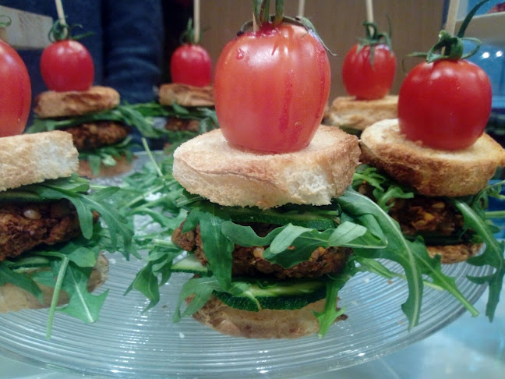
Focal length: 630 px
> I'd like to know the width of the red cherry tomato at (272, 88). Give it in cm.
That'd be about 3.0cm.
> Need depth of the breaded patty at (263, 266) from the camera. Give it in cm.
Somewhere near 17.0cm.
> length the cucumber slice at (261, 290) please
Give it in cm.
around 4.1cm
> How long does the white bread at (268, 171) measure from end to end (cm)?
4.8cm end to end.
